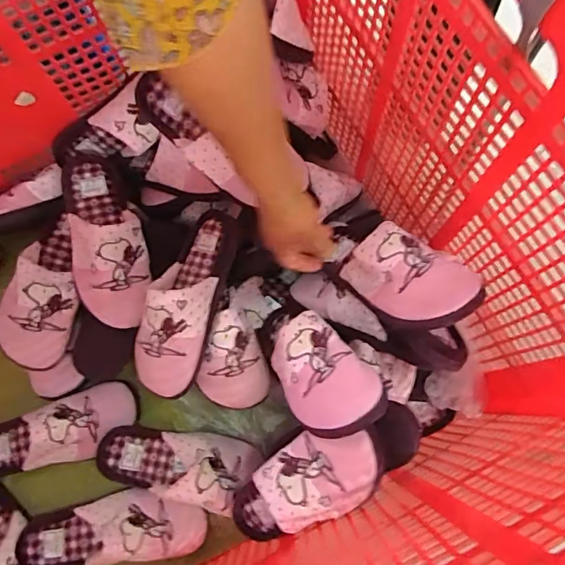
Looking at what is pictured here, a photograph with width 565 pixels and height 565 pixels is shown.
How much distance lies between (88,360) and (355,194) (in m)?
0.47

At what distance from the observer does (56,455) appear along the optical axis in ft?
2.26

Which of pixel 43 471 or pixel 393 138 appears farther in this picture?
pixel 43 471

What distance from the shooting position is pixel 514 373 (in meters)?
0.61

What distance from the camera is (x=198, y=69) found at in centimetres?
35.9

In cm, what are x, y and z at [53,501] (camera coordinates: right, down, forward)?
(-31.7, 30.3, 68.4)

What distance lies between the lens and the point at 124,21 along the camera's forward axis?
1.028ft

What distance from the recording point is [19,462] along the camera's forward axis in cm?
70.7

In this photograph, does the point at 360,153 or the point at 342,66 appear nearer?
the point at 342,66

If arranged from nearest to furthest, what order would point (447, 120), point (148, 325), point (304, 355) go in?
1. point (447, 120)
2. point (304, 355)
3. point (148, 325)

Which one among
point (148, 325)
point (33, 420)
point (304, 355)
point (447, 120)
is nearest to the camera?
point (447, 120)

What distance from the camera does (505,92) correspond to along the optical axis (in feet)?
1.29

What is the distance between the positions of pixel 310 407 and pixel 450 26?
0.39m

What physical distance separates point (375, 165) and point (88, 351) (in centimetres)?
50.2

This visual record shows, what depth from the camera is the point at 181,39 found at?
0.32 m

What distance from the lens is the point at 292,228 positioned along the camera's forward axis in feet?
1.58

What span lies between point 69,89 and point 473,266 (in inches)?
21.67

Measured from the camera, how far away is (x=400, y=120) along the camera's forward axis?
583mm

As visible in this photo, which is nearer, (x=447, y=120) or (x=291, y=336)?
(x=447, y=120)

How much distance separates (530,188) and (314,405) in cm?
29.8

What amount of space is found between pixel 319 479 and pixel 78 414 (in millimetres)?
360

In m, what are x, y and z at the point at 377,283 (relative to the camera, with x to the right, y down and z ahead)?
(0.108, 0.001, 0.559)

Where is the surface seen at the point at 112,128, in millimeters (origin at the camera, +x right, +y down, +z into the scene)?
(-223, -202, 656)
